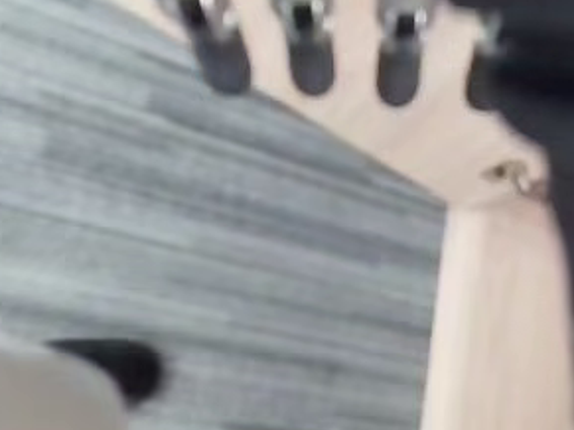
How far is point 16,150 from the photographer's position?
61.0 centimetres

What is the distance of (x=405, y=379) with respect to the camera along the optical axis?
2.178 feet

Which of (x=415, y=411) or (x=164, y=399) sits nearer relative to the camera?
(x=164, y=399)

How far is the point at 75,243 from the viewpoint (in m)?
0.60

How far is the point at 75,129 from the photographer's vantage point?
628 millimetres

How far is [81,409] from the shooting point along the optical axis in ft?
0.39

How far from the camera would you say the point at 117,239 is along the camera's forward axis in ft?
2.02

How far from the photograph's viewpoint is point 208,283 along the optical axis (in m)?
0.63

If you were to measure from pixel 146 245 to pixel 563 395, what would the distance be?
0.48 meters

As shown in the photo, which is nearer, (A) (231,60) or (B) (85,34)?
(A) (231,60)

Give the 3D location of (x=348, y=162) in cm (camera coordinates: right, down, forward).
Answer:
(7.3, -6.3, 70.3)

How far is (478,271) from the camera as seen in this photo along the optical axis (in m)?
0.64

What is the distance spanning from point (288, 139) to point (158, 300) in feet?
0.73

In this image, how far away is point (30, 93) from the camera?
0.62 meters

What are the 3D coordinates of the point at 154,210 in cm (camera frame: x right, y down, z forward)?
(-12.8, -0.6, 63.1)

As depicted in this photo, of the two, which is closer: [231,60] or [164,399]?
[231,60]

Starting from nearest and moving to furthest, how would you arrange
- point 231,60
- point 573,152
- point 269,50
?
point 573,152 → point 231,60 → point 269,50

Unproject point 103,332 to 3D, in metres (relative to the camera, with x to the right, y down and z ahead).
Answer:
(-0.165, 0.108, 0.593)

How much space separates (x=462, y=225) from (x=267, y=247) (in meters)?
0.23

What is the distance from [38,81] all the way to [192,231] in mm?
203

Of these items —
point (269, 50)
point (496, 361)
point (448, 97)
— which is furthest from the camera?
point (496, 361)

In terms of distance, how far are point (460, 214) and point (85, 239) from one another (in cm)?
40.6

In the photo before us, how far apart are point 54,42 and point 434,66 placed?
0.39 metres
